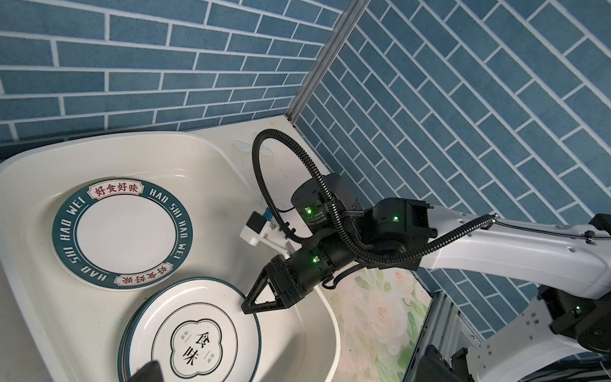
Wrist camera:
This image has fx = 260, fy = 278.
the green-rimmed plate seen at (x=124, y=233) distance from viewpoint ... 0.377 meters
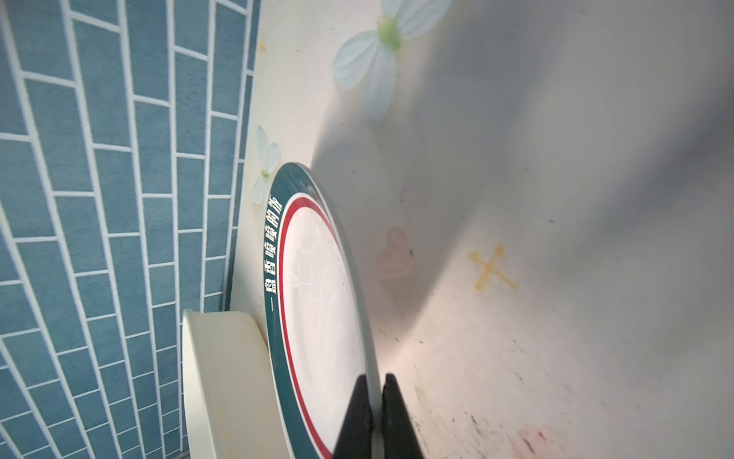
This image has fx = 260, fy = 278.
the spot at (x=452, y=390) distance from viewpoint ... 0.154 meters
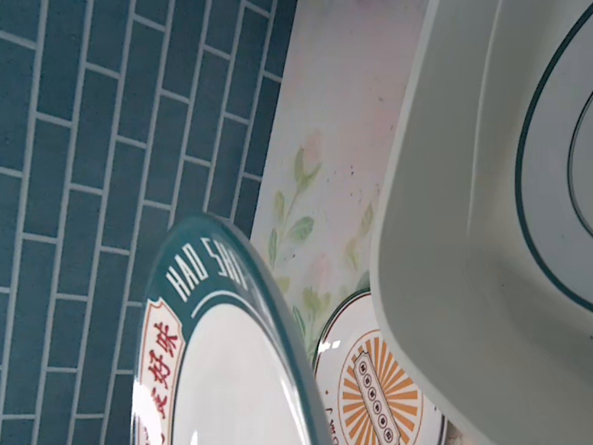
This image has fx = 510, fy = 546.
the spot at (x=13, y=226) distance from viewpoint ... 0.630 meters
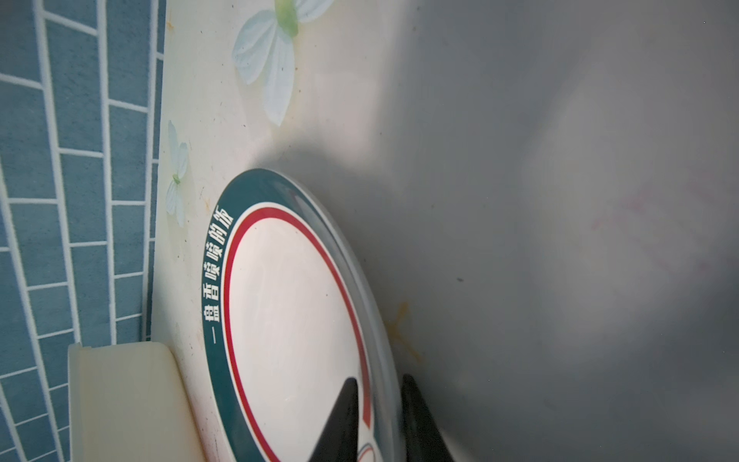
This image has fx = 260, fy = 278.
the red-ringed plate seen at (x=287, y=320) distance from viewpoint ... 0.143 meters
